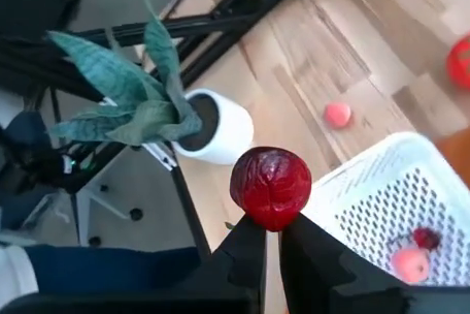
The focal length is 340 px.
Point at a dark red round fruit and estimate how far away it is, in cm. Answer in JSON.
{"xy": [270, 178], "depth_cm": 9.3}
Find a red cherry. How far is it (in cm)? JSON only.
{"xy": [426, 238], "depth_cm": 32.2}
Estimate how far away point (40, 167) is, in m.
0.612
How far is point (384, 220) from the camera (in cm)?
35.8
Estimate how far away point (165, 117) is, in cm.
36.1
